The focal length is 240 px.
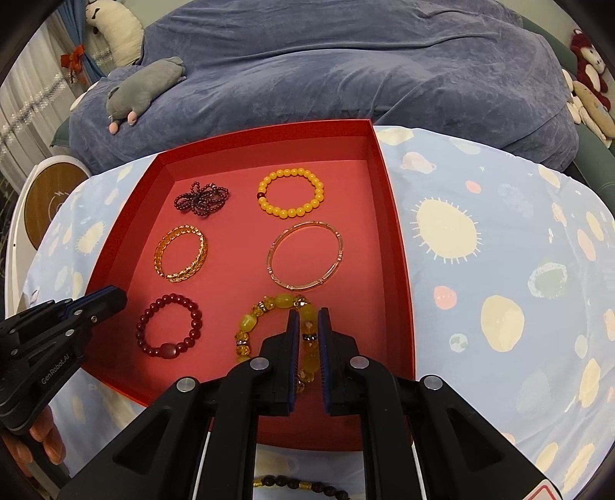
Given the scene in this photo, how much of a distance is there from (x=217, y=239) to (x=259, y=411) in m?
0.165

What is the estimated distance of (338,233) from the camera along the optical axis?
184 millimetres

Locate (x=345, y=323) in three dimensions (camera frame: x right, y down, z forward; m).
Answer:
(0.024, 0.042, 0.150)

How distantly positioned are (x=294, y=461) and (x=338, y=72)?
0.781 meters

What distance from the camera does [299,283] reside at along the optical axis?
16.9cm

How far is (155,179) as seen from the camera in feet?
0.727

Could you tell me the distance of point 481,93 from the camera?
1.455 ft

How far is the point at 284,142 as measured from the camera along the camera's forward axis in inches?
8.45

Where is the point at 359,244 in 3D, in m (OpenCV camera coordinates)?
(0.038, -0.011, 0.178)

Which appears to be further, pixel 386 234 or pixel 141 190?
pixel 141 190

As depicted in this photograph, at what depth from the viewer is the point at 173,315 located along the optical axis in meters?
0.168

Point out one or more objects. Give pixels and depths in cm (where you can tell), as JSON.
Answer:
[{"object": "yellow amber bracelet", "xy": [248, 321]}, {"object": "dark red bead bracelet", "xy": [169, 327]}, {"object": "red tray", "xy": [396, 231], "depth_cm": 12.8}]

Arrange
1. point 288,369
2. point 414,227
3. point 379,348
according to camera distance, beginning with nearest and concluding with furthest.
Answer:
point 288,369, point 379,348, point 414,227

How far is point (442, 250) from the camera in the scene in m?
0.166

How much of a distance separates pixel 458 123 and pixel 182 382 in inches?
31.45

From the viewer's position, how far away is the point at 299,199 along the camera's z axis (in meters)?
0.210

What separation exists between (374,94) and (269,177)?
52.4 cm

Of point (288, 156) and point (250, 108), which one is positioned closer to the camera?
point (288, 156)
